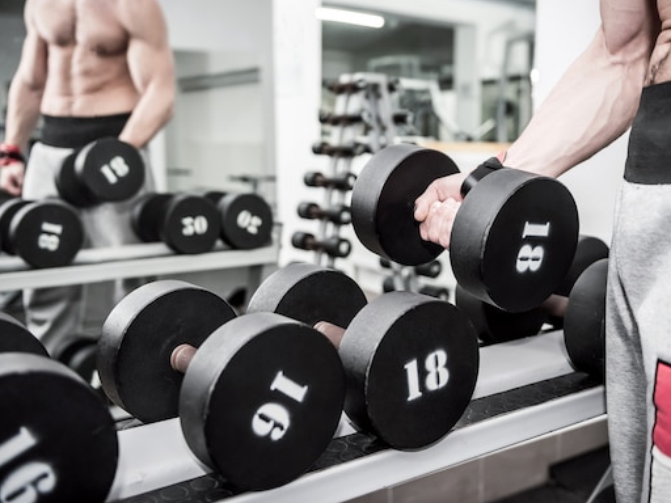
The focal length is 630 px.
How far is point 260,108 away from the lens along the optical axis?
12.3 ft

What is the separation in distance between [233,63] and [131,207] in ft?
5.05

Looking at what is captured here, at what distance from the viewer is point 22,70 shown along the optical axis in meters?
2.42

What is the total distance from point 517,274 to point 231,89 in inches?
122

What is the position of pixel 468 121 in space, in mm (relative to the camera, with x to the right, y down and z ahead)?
(1453, -1424, 6849)

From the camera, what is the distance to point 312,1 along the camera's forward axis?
3.37 meters

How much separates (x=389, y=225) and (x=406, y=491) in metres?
0.81

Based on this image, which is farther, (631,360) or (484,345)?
(484,345)

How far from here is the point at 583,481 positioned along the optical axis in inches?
64.7

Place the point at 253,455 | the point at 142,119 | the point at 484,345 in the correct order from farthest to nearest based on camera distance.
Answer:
the point at 142,119, the point at 484,345, the point at 253,455

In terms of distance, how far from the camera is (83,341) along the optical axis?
2.00 metres

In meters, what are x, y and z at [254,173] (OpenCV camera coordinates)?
(-0.48, -0.47, 3.79)

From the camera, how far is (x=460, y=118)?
22.6 ft

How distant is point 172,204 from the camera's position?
221 centimetres

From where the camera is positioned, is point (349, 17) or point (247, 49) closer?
point (247, 49)

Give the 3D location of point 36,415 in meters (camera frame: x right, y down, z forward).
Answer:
(-0.27, 0.15, 0.58)

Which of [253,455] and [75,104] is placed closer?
[253,455]

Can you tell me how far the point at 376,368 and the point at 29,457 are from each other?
14.6 inches

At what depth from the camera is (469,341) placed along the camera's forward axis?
825 mm

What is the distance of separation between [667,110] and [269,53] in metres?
3.24

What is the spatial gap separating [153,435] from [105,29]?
189cm

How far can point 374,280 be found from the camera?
3.32 m

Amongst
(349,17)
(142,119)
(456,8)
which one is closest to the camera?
(142,119)
